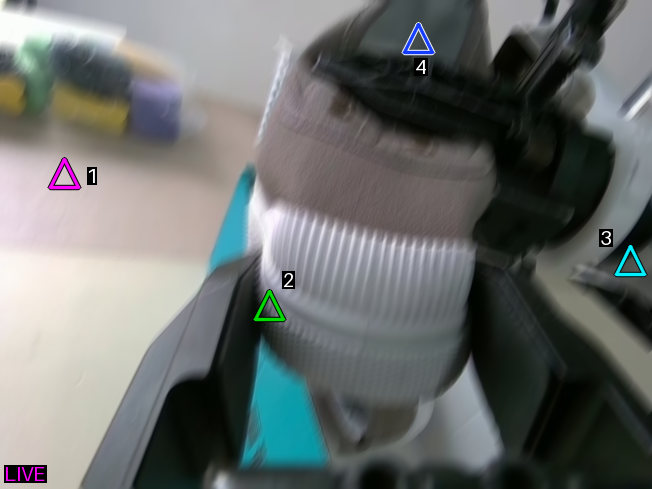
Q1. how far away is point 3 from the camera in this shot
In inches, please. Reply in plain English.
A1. 5.8 inches or so.

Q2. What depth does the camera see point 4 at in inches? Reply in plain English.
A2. Looks like 4.9 inches.

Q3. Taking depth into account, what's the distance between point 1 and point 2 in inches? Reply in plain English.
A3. 13.6 inches

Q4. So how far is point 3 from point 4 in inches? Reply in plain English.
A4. The distance is about 4.4 inches.

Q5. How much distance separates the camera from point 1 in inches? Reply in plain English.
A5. Approximately 13.4 inches.

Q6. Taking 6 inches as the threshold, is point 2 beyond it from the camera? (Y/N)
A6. N.

